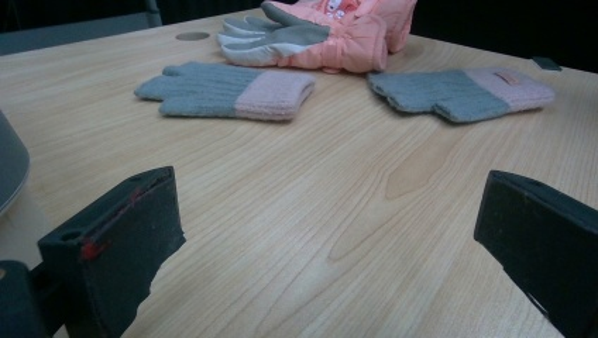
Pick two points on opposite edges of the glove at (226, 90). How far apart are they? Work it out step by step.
Physical size ≈ 15.8 cm
Opposite edges: (140, 87), (309, 94)
Apparent size = √((309 - 140)² + (94 - 87)²) = 169 px
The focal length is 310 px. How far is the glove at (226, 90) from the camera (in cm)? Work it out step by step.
Distance = focal length × physical size / apparent size = 310 × 15.8 / 169 = 29.0 cm
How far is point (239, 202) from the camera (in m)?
0.18
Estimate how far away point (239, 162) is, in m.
0.21
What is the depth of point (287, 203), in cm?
18.2
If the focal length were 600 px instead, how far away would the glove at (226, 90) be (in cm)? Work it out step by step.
Distance = focal length × physical size / apparent size = 600 × 15.8 / 169 = 56.1 cm
